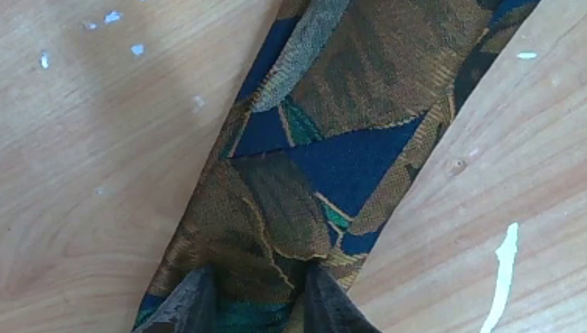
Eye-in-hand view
Operator: how far the surface at (77, 63) from the surface at (35, 39)
(in inches) Tell me briefly.
Robot: It comes to 0.3 inches.
Operator: How far away does the surface at (265, 266) sit from the point where this was shot, in inches? Tell me briefly.
Robot: The surface at (265, 266) sits about 5.7 inches away.
Operator: Judge whether the surface at (458, 164) lies more than 10 inches away from the camera.
Robot: no
Operator: Give me the range from the camera to the surface at (35, 39). (in inches) Tell me briefly.
Robot: Looks like 5.1 inches.
Operator: How far does the surface at (418, 69) sit from the surface at (279, 8), in inches? Tell me briefly.
Robot: 1.2 inches or so.
Operator: How far is the surface at (279, 8) from me, looking through this camera, in inches? Tell me briefly.
Robot: I'd estimate 5.4 inches.
